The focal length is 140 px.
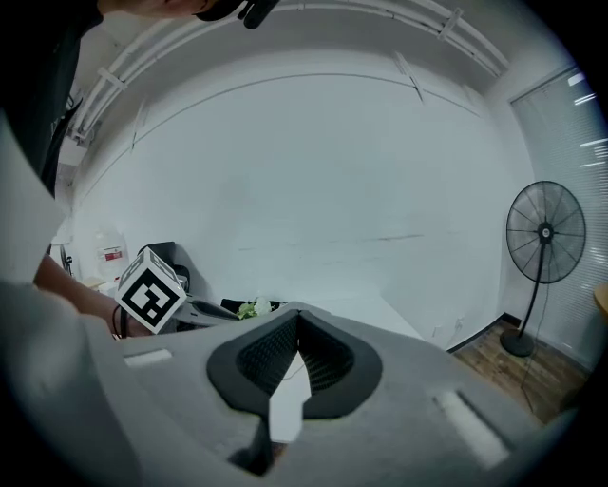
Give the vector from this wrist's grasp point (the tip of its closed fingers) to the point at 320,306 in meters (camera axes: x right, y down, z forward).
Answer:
(0.108, 0.290, 0.564)

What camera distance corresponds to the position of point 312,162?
66.7cm

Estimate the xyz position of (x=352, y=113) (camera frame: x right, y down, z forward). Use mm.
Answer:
(296, -700, 628)

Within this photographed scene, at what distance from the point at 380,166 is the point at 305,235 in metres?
0.531

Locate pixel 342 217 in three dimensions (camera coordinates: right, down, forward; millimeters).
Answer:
(204, -101, 675)

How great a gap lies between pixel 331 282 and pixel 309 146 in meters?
0.706

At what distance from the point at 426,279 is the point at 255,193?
1064 mm

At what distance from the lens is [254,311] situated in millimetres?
563

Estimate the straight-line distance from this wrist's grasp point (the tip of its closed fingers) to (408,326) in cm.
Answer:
59.3

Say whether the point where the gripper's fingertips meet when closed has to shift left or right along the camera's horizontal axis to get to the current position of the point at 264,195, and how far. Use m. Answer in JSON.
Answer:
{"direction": "left", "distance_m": 0.173}

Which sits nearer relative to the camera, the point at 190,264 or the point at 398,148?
the point at 398,148

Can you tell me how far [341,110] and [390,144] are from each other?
13.09 inches

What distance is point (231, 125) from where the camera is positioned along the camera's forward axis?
0.674 m

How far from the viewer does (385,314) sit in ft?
1.721

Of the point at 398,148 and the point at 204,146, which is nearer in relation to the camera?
the point at 398,148

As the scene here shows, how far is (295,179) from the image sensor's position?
0.678 m

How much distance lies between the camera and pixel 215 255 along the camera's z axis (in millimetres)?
727

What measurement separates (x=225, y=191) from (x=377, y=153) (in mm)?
834

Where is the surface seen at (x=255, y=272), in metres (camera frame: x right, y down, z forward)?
(-0.237, 0.180, 0.719)

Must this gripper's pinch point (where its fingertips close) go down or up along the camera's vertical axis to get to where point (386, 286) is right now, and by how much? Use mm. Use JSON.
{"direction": "down", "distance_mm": 208}

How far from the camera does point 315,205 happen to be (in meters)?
0.681

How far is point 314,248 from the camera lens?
69.5 cm

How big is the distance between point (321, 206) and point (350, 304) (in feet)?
1.641

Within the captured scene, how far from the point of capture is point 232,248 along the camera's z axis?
2.356 ft
